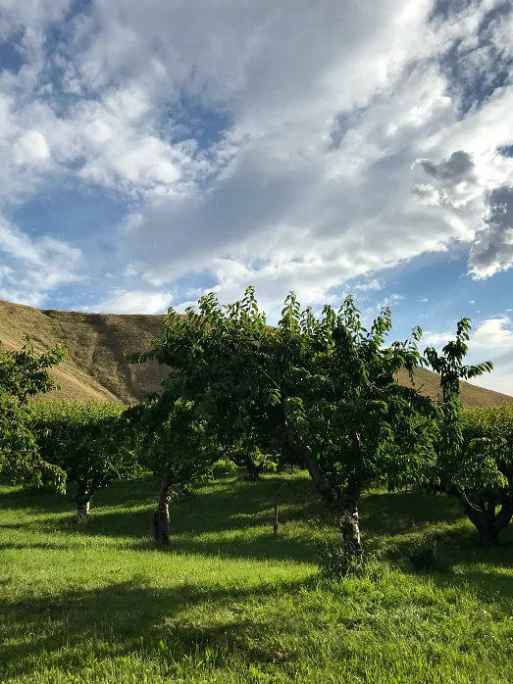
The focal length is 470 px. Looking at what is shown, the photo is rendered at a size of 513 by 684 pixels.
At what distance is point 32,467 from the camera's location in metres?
19.5

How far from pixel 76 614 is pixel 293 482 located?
3215 centimetres

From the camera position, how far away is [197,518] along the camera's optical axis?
112ft

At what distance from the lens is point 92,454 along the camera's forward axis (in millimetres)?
32756

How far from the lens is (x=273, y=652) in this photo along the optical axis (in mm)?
7921

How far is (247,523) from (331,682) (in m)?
26.8

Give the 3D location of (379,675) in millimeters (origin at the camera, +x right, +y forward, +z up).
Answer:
(1789, 7005, -4921)

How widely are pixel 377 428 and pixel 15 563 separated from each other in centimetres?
1352

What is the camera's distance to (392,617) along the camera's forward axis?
9.54 m

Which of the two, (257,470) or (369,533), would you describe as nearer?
(369,533)

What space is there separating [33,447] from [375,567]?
1441 centimetres

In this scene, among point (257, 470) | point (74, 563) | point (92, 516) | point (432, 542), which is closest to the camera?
point (74, 563)

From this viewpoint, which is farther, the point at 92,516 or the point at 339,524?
the point at 92,516

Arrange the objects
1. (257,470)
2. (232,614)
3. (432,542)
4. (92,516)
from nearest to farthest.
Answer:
1. (232,614)
2. (432,542)
3. (92,516)
4. (257,470)

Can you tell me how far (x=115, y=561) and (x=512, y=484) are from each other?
22.9 metres

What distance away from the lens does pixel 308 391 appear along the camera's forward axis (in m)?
13.5

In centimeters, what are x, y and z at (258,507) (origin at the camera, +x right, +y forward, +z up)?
(11, 3630, -1288)

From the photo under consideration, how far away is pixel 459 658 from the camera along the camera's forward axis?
25.5ft

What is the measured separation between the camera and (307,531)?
30152 mm

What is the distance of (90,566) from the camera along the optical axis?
53.5 feet

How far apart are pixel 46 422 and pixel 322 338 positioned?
33813mm

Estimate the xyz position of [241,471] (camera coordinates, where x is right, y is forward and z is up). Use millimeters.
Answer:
(-1555, 47608, -13339)

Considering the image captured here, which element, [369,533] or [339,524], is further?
[369,533]
